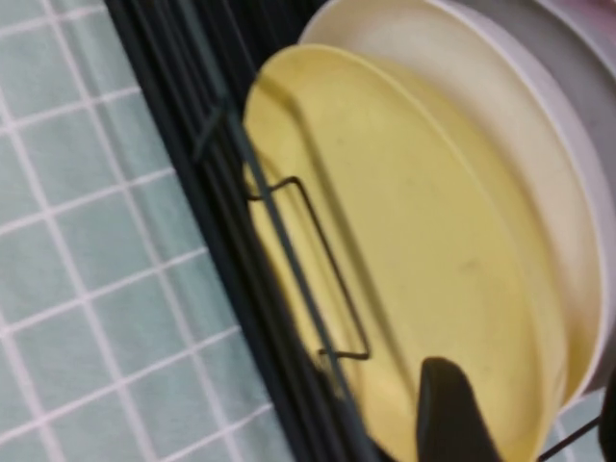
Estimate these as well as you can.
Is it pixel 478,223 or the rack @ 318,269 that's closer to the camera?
pixel 478,223
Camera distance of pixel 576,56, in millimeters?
roughly 198 millimeters
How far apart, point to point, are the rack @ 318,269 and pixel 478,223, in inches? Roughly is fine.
roughly 4 inches
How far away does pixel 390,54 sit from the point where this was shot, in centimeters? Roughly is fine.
roughly 22 centimeters
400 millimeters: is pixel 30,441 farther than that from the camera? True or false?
false
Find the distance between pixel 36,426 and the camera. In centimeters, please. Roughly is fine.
roughly 31 centimeters
